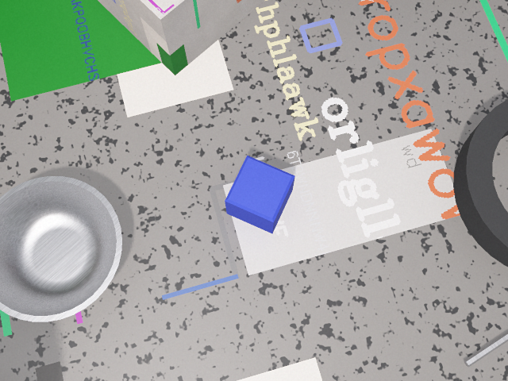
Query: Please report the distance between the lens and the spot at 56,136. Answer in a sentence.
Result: The range from the camera to the spot at 56,136 is 37.9 centimetres.
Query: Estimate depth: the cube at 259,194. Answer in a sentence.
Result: From the viewpoint of this photo, the cube at 259,194 is 33.8 centimetres away.
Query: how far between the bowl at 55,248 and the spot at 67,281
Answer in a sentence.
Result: Going straight from the bowl at 55,248 to the spot at 67,281 covers 2.0 centimetres.
